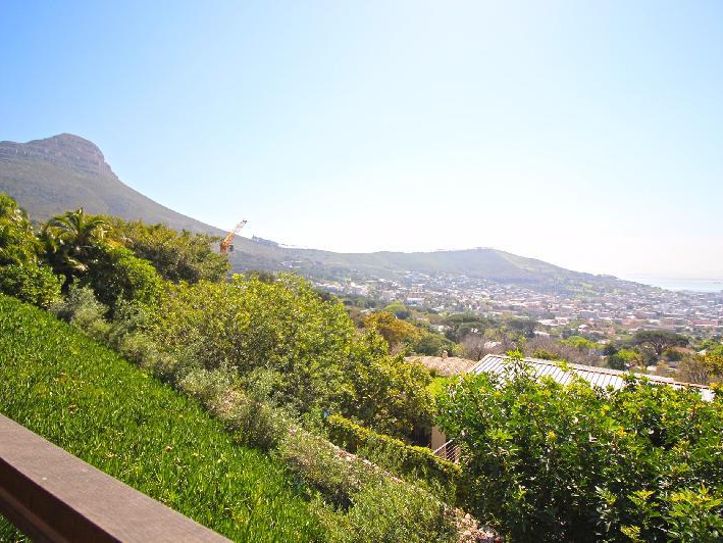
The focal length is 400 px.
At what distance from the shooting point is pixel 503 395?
4913mm

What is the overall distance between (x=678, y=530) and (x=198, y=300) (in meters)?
12.6

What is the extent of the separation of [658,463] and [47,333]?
10.1m

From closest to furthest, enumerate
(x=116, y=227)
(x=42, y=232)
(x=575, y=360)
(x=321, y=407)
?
(x=321, y=407)
(x=42, y=232)
(x=116, y=227)
(x=575, y=360)

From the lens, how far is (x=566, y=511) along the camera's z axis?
4318mm

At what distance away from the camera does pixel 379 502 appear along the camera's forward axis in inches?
197

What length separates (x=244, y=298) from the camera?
1218 cm

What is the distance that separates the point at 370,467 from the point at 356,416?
567cm

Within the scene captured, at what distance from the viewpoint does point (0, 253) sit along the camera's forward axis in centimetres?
1217

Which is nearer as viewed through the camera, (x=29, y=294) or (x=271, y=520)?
(x=271, y=520)

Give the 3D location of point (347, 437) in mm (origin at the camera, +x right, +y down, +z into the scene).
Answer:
(-350, 4077, 9929)

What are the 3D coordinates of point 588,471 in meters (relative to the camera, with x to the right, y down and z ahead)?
(2.33, 2.05, 4.12)

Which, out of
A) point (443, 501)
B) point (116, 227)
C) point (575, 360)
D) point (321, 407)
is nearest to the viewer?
point (443, 501)

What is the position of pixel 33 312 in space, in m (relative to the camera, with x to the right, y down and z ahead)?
(-7.81, 0.99, 9.69)

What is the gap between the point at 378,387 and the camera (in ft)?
38.9

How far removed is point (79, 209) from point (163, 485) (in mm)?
15914

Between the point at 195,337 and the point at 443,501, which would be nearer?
the point at 443,501

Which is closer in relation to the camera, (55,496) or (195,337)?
(55,496)

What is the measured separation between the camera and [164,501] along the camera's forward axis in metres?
3.69

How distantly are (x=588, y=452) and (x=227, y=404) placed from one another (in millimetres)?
6251

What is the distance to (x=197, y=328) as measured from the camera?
11.5m

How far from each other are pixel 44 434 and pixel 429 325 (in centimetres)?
7599

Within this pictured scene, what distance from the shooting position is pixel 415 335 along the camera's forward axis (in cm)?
4594
